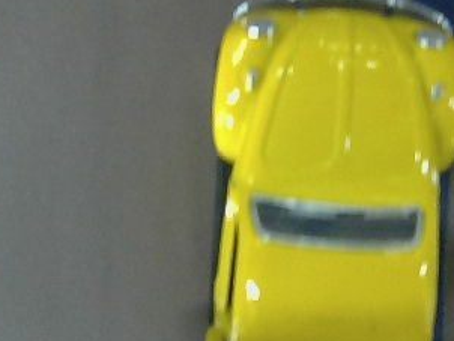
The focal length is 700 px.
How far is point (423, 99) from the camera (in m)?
0.128
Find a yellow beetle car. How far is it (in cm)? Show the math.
Position in the image: (338, 113)
Edges: (222, 236), (438, 245)
Span in pixels = √((438 - 222)² + (245 - 236)²) = 216 px
Real span ≈ 4.0 cm
Distance from the camera = focal length · real span / span in pixels = 700 · 4.0 / 216 = 13.0 cm
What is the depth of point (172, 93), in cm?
15.1
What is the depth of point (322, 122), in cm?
12.6
